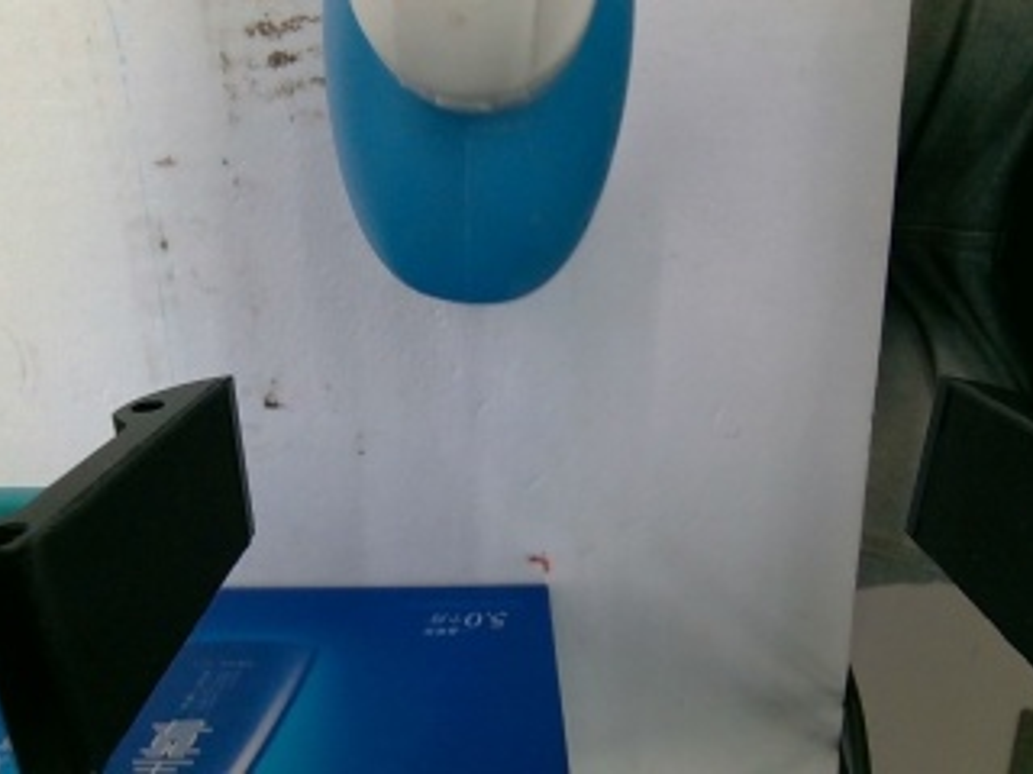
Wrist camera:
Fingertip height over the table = 17.9 cm
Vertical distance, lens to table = 28.7 cm
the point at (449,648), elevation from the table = 4.8 cm
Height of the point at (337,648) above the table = 4.6 cm
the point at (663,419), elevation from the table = 0.0 cm
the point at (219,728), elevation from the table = 9.0 cm
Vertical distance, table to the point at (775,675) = 0.0 cm
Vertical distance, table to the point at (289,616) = 2.4 cm
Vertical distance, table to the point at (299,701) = 7.7 cm
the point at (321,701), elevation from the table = 7.7 cm
